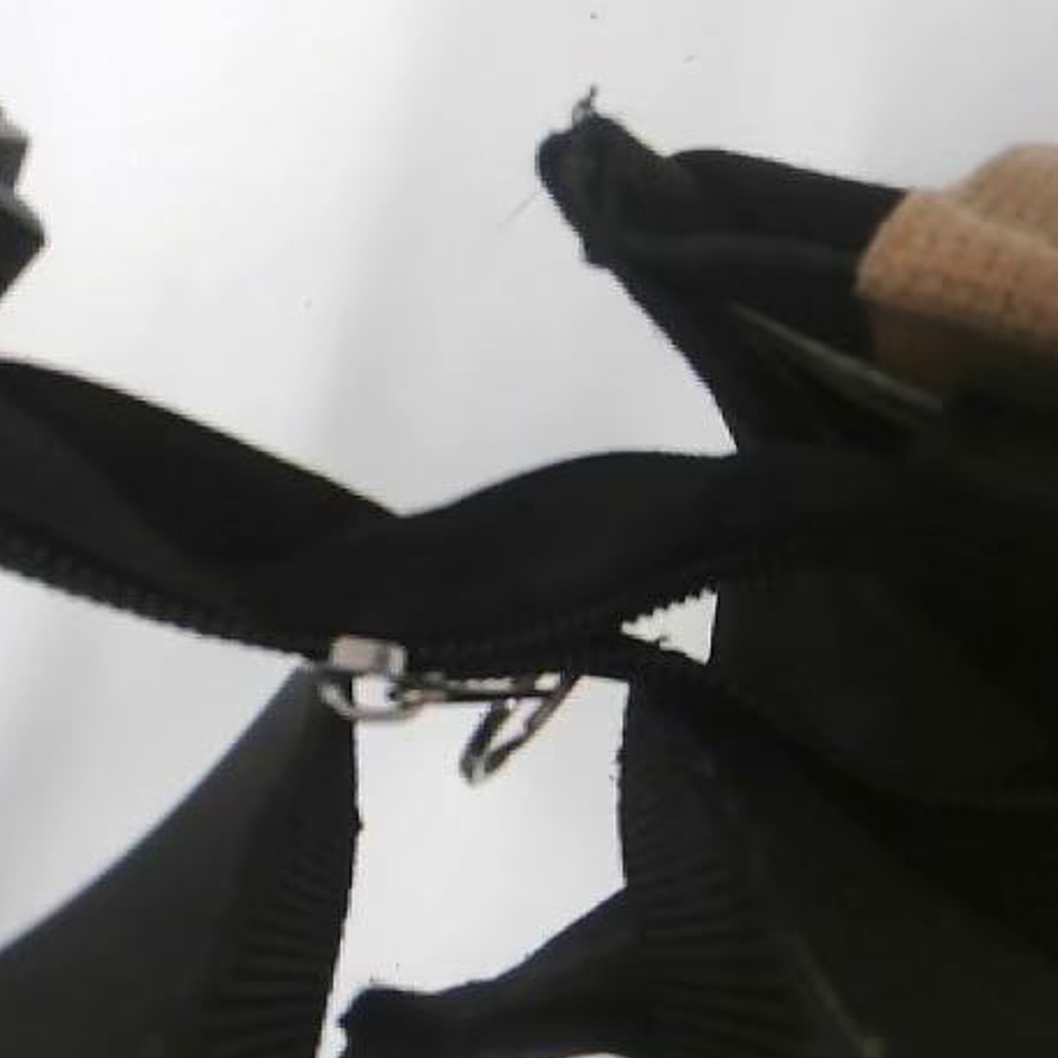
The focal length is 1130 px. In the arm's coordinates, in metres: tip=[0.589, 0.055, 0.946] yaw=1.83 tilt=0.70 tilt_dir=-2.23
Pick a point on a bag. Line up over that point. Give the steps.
Bag: pixel (864, 867)
Spot straight below the gripper: (798, 687)
Gap right in the image ≈ 0.041 m
Gap up in the image ≈ -0.004 m
Image right, in the arm's axes = (cos(yaw), sin(yaw)) = (cos(1.83), sin(1.83)) = (-0.256, 0.967)
Image up, in the arm's axes = (-sin(yaw), cos(yaw)) = (-0.967, -0.256)
Move = gap right * image right + gap up * image up = 0.041 * (-0.256, 0.967) + (-0.004) * (-0.967, -0.256) = (-0.007, 0.041) m
Target = tip + move = (0.589, 0.055) + (-0.007, 0.041) = (0.582, 0.096) m
Length of the move = sqrt((-0.007)^2 + 0.041^2) = 0.042 m
Lined up already (within 0.02 m)? 0.042 >= 0.02, so no
